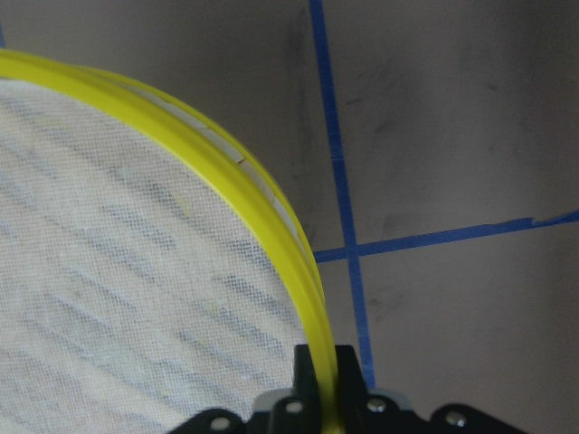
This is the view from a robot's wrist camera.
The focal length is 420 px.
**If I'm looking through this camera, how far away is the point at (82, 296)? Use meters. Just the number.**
0.156

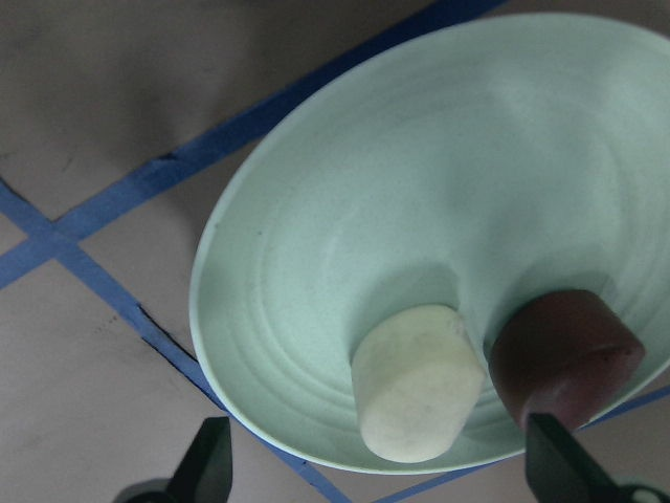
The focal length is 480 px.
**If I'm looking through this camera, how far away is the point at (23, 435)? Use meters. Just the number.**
0.213

